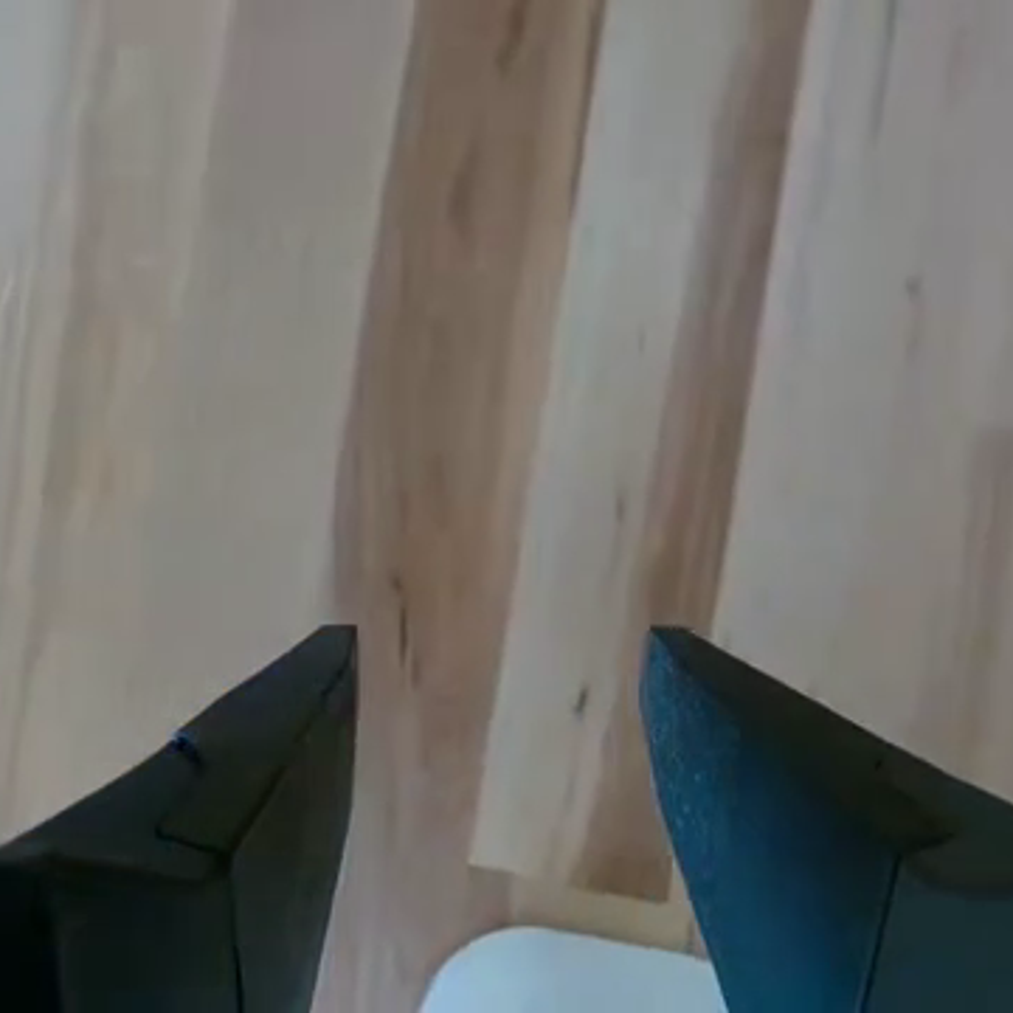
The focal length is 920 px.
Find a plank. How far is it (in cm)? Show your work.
Location: (628, 510)
Opposite edges: (545, 421), (733, 452)
Size in the image = sqrt((733 - 545)**2 + (452 - 421)**2) = 191 px
Actual size ~ 4.2 cm
Depth = focal length * actual size / size in the image = 920 * 4.2 / 191 = 20.2 cm
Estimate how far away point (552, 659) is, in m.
0.20
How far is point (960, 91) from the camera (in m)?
0.20
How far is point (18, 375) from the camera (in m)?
0.22
